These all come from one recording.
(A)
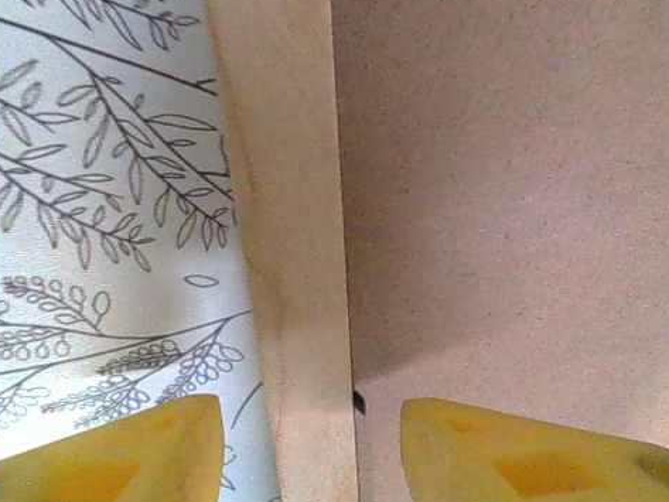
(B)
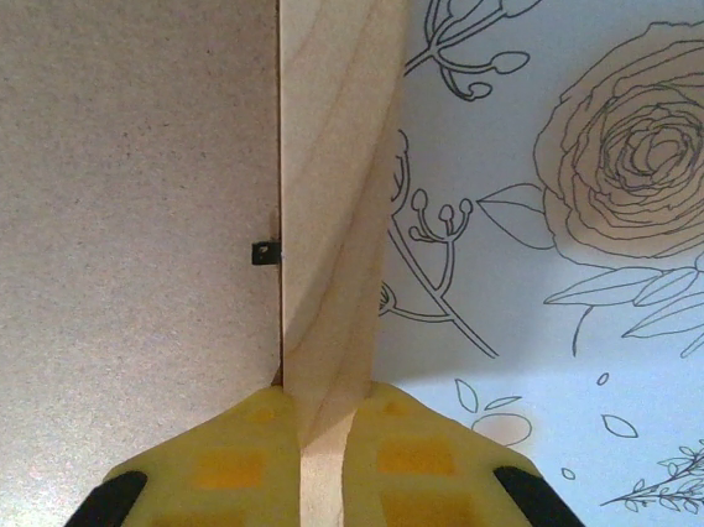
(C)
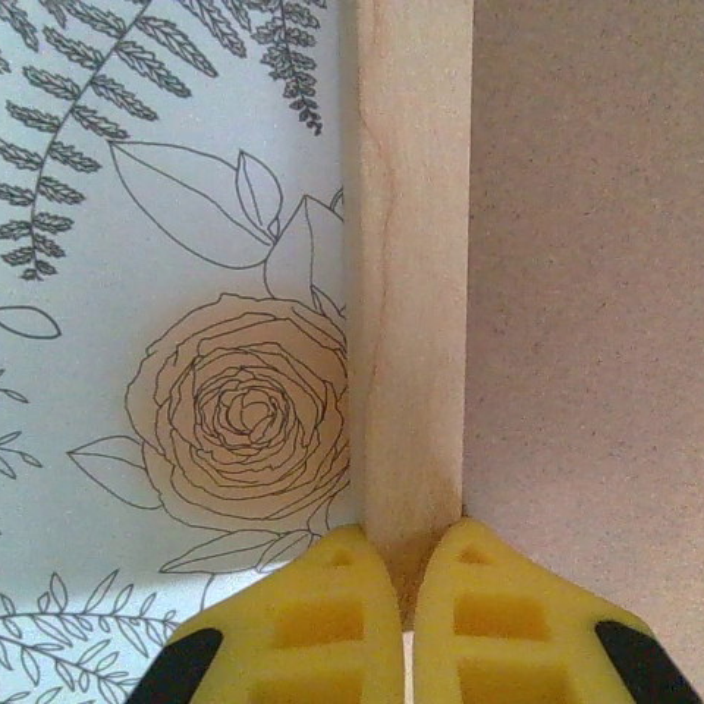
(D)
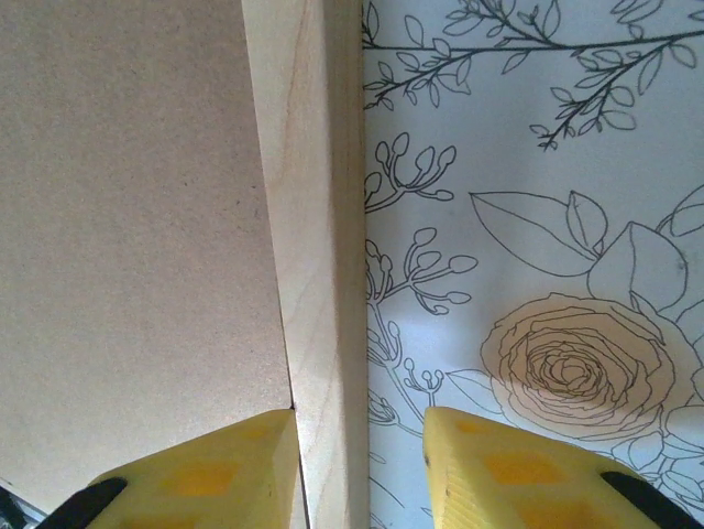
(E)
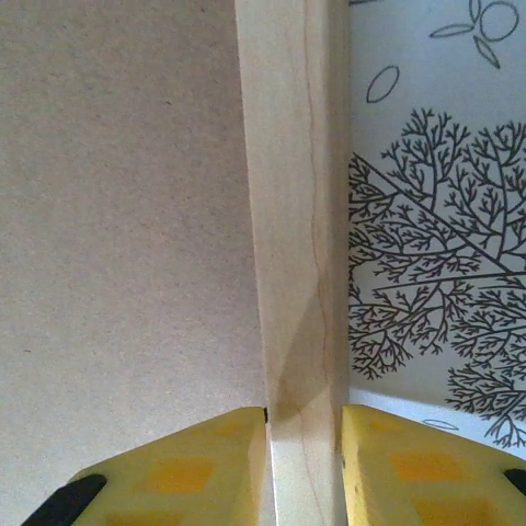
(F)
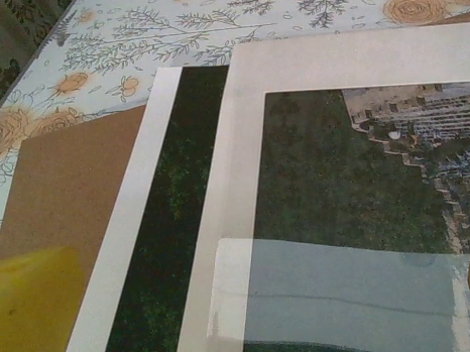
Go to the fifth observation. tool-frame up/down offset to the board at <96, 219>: 1.4 in up
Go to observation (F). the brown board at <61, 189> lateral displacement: 4.3 in left
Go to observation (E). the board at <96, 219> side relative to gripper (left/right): left
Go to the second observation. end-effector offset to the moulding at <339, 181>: 0.1 in right, 1.8 in up, 0.2 in forward
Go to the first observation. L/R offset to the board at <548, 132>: 1.4 in right
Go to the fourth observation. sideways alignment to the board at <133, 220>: 2.6 in left
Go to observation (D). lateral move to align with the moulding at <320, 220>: 0.3 in left
